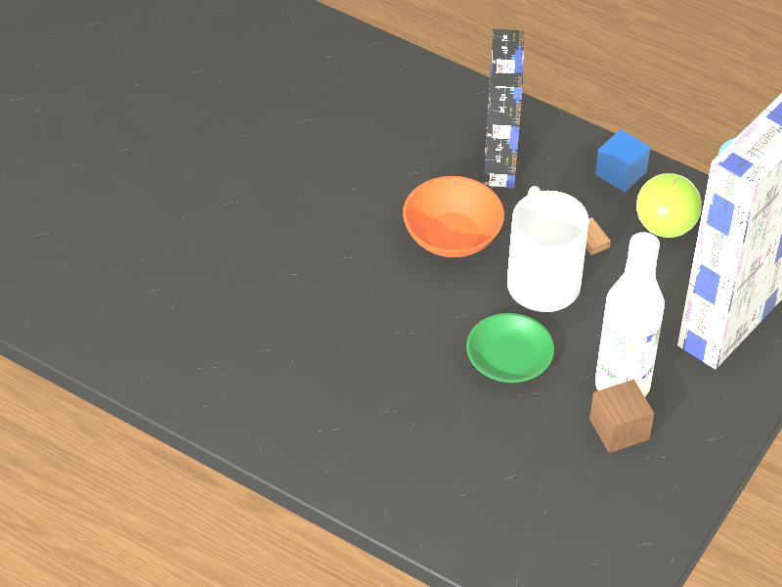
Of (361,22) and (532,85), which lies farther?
(532,85)

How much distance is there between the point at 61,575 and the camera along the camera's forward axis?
10.590 feet

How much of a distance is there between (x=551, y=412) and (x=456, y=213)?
294 mm

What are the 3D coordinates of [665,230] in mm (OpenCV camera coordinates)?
(309, -71, 2431)

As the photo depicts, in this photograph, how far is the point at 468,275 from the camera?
2.43 metres

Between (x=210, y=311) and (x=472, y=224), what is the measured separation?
32.0 centimetres

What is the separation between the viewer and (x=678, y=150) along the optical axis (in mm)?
3791

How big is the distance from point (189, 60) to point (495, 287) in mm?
508

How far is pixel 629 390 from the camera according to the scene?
2.27 m

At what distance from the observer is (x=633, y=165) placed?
2.49m

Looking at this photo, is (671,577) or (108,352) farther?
(108,352)

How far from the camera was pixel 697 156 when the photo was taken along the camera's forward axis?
12.410ft

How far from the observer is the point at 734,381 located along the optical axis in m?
2.34

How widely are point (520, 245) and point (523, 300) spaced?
8.7 centimetres

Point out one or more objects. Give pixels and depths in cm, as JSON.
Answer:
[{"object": "box", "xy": [503, 108], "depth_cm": 240.8}, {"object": "mug", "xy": [542, 265], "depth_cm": 233.5}]

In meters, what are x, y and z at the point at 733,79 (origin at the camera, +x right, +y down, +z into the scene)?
(0.620, -0.386, 3.903)

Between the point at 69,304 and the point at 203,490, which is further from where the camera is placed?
the point at 203,490

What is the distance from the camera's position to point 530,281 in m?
2.36
